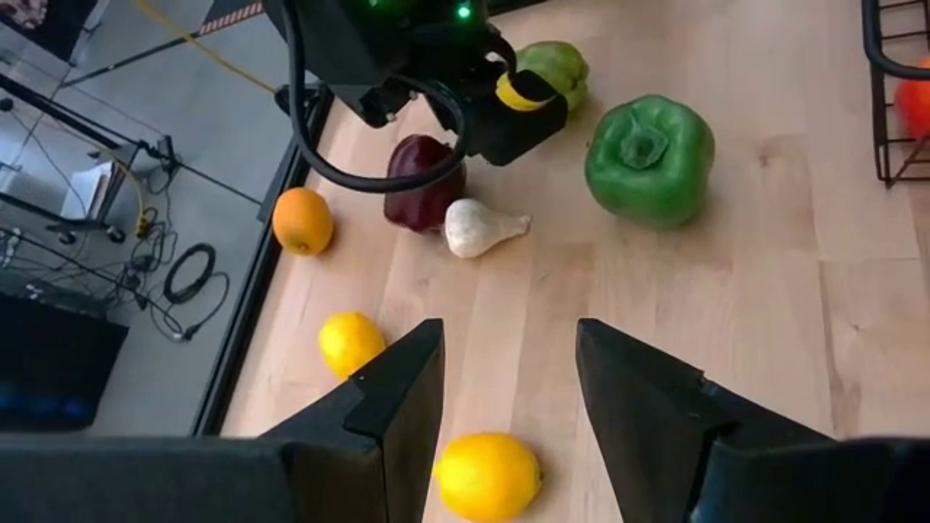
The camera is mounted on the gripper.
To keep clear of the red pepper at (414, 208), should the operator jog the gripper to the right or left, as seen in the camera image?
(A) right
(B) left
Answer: A
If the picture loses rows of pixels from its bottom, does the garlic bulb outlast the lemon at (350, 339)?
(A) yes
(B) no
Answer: A
